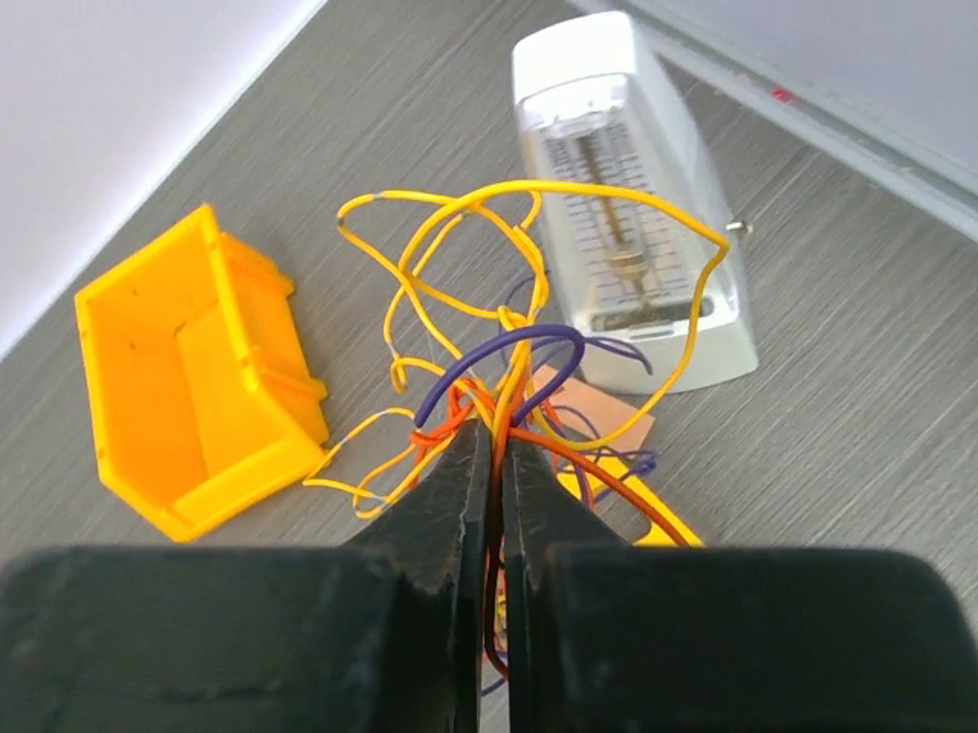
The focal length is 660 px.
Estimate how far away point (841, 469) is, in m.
0.322
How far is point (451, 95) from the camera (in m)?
0.478
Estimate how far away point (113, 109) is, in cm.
53.0
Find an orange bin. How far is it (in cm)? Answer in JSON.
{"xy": [207, 396], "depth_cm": 47.8}
